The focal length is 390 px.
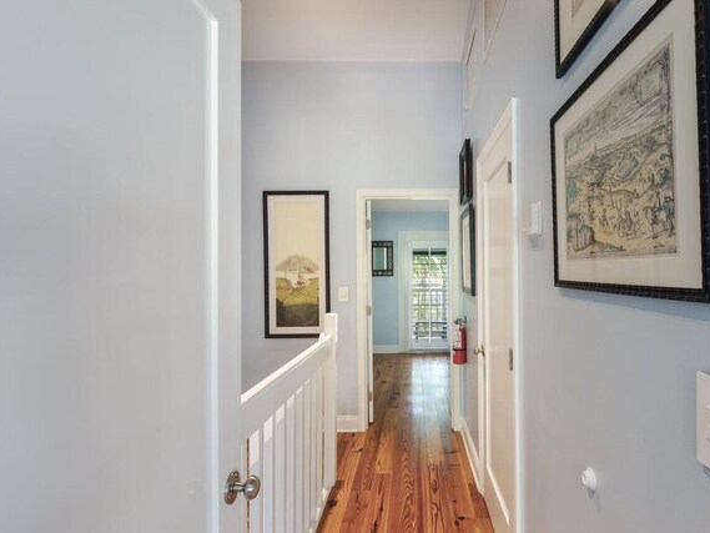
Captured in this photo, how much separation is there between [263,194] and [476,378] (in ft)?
7.18

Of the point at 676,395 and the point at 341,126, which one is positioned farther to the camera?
the point at 341,126

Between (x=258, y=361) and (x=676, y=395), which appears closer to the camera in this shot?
(x=676, y=395)

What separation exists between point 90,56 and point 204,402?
0.57m

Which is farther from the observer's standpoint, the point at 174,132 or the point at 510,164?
the point at 510,164

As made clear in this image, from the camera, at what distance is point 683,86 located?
1.90 ft

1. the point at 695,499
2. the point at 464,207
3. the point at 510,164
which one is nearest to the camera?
the point at 695,499

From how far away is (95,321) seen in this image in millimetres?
484

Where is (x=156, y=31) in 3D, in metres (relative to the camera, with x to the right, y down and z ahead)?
(-0.31, -0.36, 0.60)

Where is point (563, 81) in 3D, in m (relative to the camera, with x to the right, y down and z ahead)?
(0.57, -0.50, 1.05)

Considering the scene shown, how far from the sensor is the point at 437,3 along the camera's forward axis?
8.42 ft

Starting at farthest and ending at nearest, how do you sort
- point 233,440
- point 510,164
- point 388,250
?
point 388,250 → point 510,164 → point 233,440

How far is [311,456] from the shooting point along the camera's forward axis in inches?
72.6

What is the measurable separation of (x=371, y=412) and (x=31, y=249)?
10.7 feet

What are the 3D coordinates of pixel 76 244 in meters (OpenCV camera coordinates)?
(-0.33, -0.03, 0.46)

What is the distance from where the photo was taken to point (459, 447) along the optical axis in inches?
114

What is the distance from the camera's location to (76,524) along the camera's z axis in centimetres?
46

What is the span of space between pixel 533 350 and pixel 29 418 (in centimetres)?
134

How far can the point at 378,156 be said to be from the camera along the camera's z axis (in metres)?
3.24

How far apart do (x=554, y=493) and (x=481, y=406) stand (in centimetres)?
110

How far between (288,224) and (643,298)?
9.20 feet

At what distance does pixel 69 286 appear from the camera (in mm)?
446

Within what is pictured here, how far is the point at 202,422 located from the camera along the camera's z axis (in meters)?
0.72
